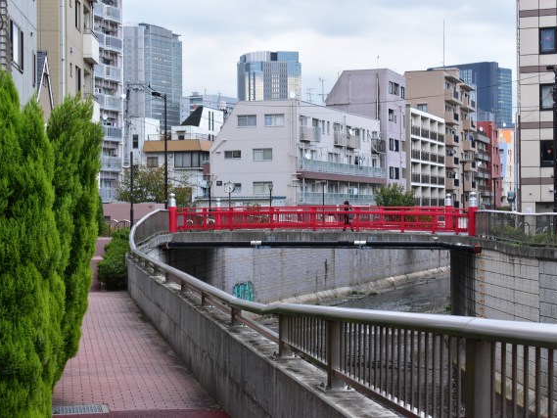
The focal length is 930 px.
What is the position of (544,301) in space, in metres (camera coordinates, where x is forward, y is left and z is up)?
(24.47, -6.99, -2.42)

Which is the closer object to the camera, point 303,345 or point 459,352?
point 459,352

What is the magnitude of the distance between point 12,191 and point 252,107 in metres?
69.9

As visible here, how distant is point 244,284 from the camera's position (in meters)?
46.4

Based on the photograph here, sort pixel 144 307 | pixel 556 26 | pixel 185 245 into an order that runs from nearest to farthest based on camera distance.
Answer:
pixel 144 307, pixel 185 245, pixel 556 26

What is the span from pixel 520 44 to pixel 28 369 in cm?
4952

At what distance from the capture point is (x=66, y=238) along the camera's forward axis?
8823 mm

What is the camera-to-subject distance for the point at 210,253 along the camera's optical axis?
42373 mm

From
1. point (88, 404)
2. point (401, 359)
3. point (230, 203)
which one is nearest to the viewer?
point (401, 359)

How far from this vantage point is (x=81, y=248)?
408 inches

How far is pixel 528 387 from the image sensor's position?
3.86m

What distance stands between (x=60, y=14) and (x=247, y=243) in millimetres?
16167

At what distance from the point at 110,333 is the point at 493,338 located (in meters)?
15.0

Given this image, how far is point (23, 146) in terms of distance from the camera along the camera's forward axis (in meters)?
7.34

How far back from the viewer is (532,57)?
52.5 m

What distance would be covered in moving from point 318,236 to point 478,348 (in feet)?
105

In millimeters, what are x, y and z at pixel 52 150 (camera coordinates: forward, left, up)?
(7771, 1876, 487)

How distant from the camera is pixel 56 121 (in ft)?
34.9

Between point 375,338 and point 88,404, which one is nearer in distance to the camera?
point 375,338

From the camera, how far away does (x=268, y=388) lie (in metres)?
8.13

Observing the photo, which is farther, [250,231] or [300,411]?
[250,231]

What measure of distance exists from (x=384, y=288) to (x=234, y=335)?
52686mm

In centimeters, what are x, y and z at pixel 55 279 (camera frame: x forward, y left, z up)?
(805, 192, -61)
